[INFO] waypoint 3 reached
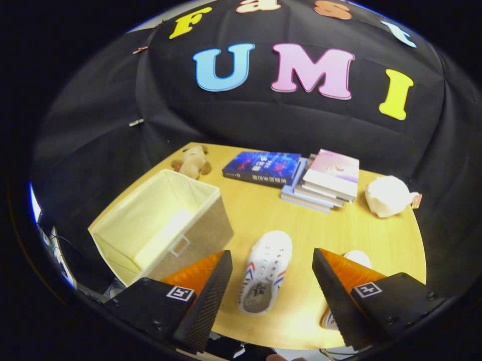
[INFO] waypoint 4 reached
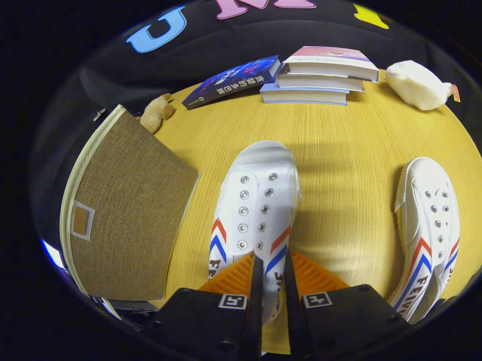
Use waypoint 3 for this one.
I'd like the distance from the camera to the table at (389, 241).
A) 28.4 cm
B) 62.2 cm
A
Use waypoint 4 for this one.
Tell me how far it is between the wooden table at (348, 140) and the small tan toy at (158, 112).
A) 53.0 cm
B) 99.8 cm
A
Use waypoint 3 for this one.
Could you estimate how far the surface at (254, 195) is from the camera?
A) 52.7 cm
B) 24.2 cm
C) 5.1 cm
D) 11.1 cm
A
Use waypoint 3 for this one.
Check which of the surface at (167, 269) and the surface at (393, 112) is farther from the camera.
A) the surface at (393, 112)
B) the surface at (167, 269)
A
